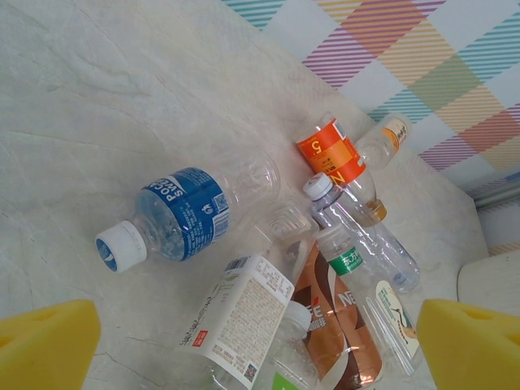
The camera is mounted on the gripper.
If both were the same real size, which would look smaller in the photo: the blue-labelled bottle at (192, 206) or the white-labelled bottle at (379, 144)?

the white-labelled bottle

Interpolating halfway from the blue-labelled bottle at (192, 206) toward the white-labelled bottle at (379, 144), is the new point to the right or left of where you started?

right

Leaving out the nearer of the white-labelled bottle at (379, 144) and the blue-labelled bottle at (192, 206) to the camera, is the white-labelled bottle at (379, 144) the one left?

yes

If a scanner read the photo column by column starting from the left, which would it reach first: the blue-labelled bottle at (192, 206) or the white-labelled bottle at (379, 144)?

the blue-labelled bottle

